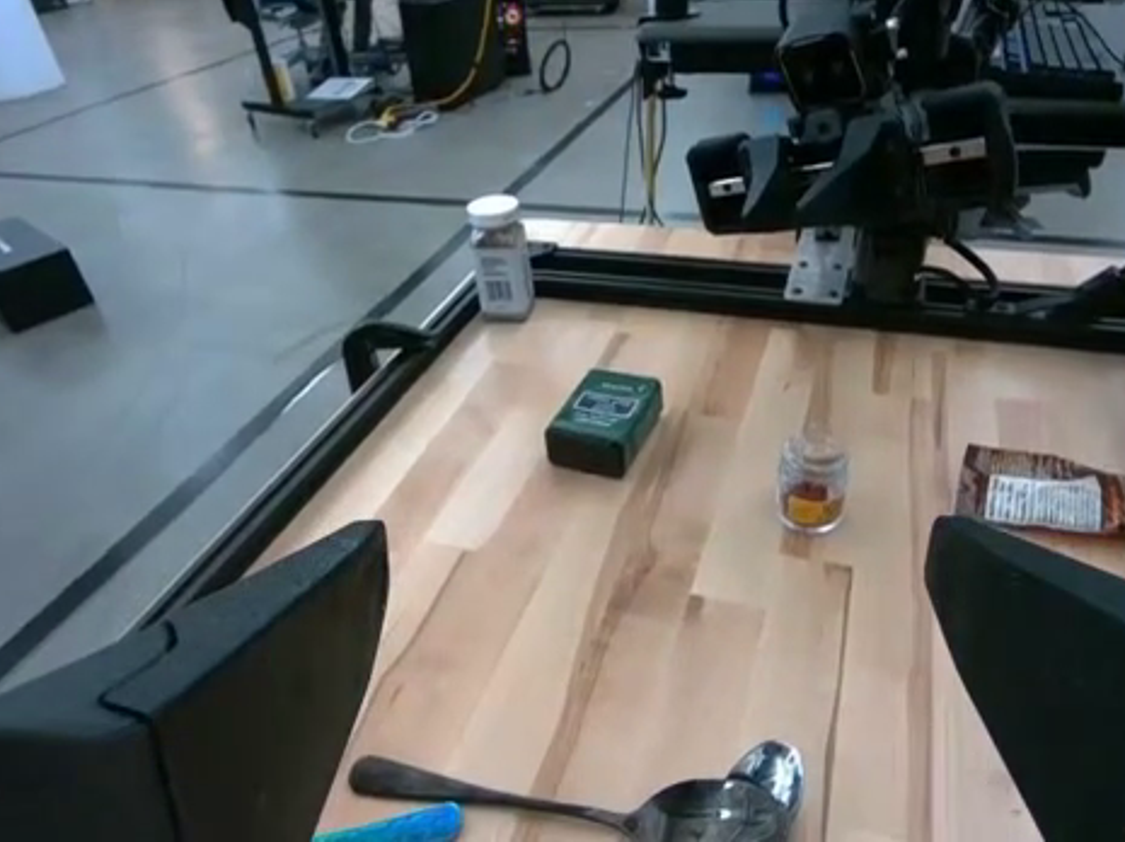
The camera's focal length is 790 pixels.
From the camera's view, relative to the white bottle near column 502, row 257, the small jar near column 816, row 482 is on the right.
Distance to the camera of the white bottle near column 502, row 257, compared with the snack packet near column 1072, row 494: farther.
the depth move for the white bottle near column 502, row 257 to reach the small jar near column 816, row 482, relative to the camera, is closer
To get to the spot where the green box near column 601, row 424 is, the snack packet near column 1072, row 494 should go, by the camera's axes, 0.28 m left, 0.04 m up and 0.07 m forward.
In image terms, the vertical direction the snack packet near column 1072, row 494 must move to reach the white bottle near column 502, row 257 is up.
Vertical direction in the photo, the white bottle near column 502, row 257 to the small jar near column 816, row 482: down.
